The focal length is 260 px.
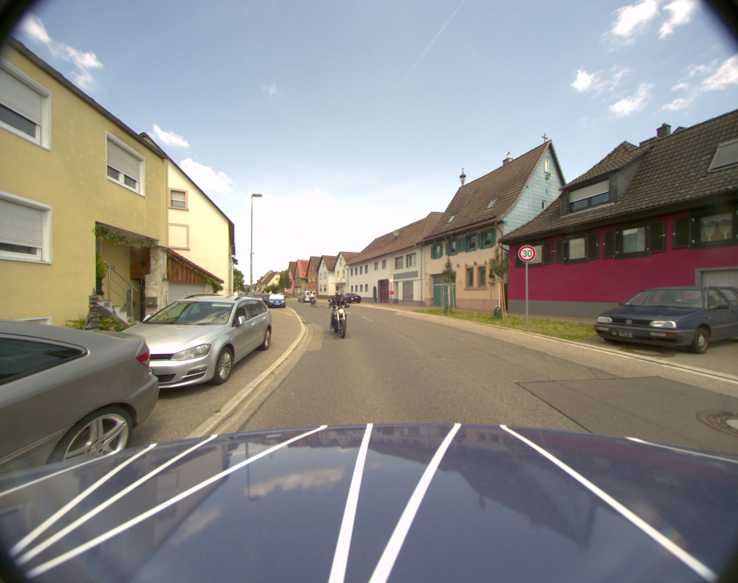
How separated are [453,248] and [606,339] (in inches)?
623

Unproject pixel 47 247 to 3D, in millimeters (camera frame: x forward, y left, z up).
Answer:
(6222, 7759, 1114)

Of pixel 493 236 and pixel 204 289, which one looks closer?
pixel 204 289

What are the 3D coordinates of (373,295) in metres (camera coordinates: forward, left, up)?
(35.86, -0.36, -0.12)

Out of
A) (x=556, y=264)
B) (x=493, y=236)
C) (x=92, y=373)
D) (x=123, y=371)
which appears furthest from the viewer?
(x=493, y=236)

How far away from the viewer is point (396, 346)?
25.8 feet

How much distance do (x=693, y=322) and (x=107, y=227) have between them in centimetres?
1513

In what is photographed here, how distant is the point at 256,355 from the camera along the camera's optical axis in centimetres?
684

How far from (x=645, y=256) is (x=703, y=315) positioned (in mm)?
6178

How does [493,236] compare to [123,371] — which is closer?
[123,371]

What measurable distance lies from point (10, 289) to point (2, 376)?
6.50 m

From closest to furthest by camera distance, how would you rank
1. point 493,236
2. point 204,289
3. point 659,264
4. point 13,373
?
point 13,373, point 659,264, point 204,289, point 493,236

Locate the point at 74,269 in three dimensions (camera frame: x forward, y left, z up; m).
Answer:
(6.85, 7.83, 0.66)

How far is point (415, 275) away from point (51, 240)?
2311 cm

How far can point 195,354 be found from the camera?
12.9ft

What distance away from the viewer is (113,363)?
2.37 meters

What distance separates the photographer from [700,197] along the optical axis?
28.1 feet

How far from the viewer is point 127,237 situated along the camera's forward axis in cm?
890

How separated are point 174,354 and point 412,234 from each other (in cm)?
2793

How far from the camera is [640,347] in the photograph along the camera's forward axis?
18.8ft

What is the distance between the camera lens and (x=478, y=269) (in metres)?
18.3

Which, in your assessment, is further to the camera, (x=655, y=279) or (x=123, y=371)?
(x=655, y=279)

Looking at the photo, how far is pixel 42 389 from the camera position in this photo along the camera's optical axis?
1.81 meters
